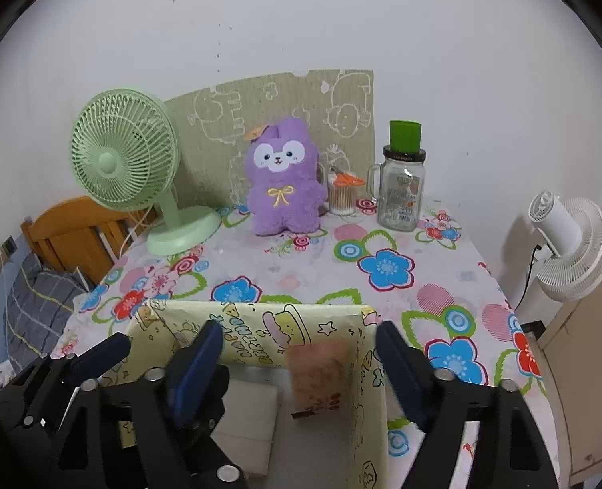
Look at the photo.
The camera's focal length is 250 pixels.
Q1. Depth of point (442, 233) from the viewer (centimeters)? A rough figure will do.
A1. Maybe 39cm.

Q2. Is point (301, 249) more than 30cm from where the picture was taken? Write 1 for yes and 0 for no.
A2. 1

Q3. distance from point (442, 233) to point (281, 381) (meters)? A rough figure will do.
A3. About 0.37m, straight-line.

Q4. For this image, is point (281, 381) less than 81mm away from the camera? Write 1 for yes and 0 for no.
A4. 0

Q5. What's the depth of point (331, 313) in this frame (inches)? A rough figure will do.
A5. It's roughly 7in from the lens.

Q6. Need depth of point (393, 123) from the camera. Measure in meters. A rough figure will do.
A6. 0.33m or so.

